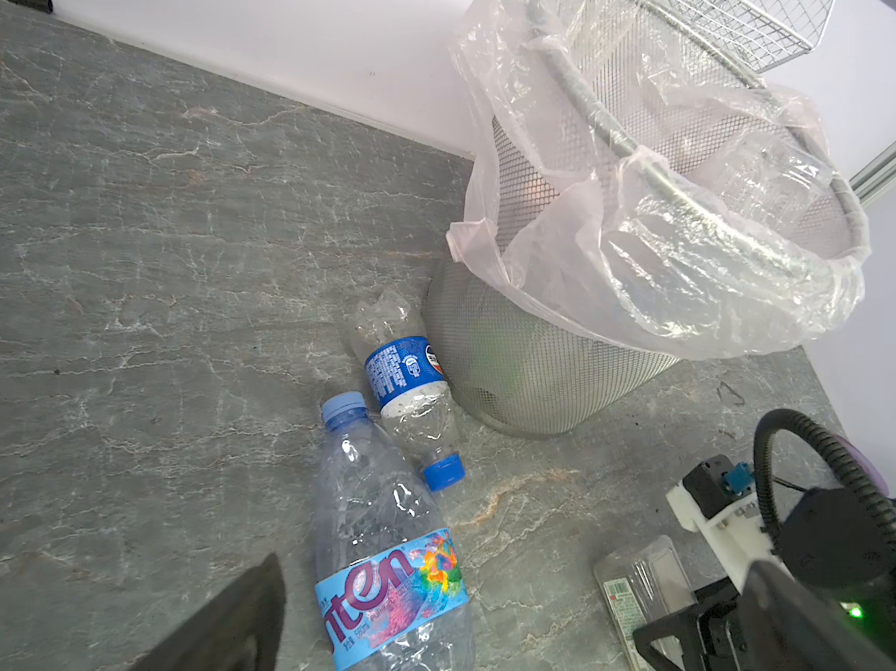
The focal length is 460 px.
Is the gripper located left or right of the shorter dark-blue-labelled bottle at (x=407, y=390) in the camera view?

Right.

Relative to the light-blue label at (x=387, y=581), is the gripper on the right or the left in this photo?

Right.

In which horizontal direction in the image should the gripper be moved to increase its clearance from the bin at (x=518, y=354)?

Left.

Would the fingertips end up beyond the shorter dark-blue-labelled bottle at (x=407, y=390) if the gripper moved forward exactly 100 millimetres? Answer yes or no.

No.

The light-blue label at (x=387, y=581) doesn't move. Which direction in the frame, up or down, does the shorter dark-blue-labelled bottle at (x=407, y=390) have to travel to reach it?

Down.

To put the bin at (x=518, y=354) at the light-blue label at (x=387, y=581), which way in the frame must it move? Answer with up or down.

Down.

